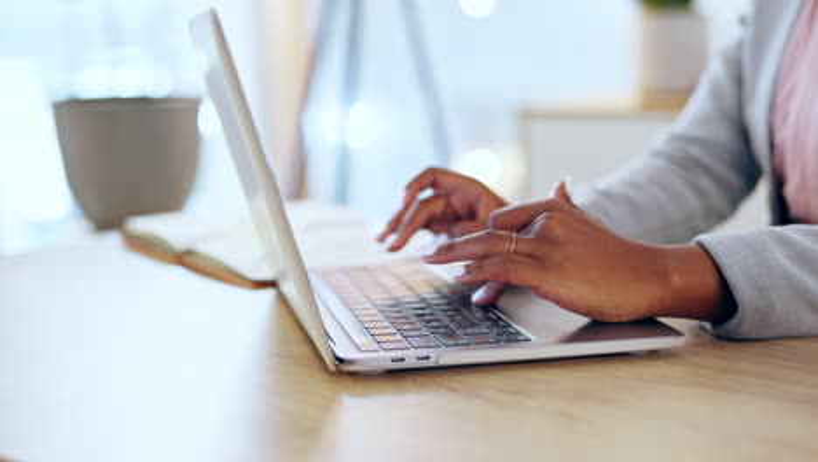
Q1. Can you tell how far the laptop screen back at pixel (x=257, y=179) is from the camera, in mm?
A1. I'd say 770 millimetres.

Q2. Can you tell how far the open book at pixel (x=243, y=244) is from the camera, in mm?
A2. I'd say 1123 millimetres.

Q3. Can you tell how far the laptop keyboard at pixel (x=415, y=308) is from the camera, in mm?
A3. I'd say 852 millimetres.

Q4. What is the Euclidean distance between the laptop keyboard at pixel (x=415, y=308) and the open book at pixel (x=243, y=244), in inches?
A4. The distance is about 12.1 inches.

